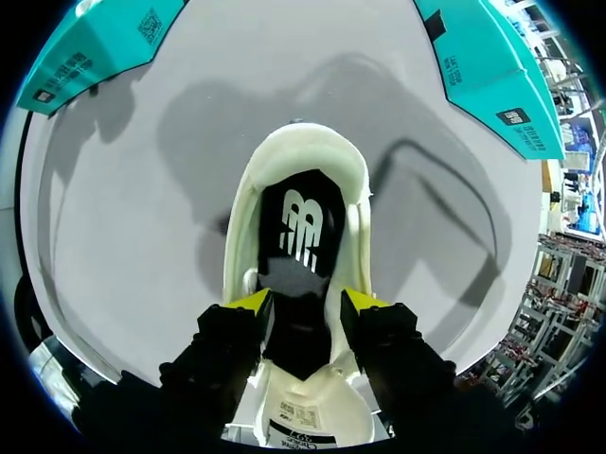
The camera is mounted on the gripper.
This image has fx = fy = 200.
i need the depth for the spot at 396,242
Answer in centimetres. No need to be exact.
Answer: 21
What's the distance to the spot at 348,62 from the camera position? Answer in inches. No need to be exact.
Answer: 7
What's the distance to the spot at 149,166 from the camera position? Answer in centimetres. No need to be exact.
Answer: 16
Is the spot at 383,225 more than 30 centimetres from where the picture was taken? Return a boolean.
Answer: false
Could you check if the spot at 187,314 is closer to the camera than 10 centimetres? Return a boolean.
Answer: false
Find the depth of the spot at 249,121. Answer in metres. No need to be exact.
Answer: 0.17
